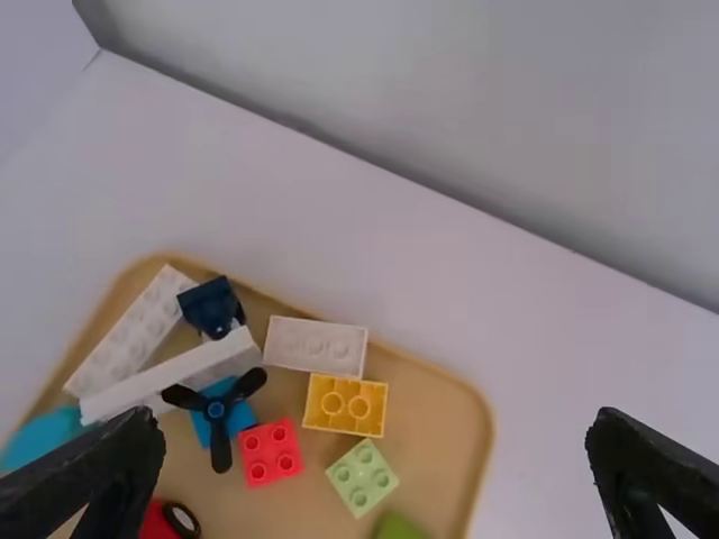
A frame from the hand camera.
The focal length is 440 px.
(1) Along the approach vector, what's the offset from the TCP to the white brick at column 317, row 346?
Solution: 16.4 cm
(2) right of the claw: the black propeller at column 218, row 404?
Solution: no
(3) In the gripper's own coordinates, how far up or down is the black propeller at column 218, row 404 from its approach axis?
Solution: 11.0 cm down
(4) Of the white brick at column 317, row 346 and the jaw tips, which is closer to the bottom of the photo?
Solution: the jaw tips
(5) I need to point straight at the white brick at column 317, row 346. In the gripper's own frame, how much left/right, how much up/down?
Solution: 3.4 cm left and 9.4 cm down
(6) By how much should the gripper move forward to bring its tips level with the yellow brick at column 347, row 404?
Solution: 13.4 cm
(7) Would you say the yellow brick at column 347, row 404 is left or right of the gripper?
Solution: left
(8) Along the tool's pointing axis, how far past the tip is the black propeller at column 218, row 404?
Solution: 12.7 cm
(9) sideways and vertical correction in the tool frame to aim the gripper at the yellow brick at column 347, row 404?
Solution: 1.4 cm left and 11.5 cm down
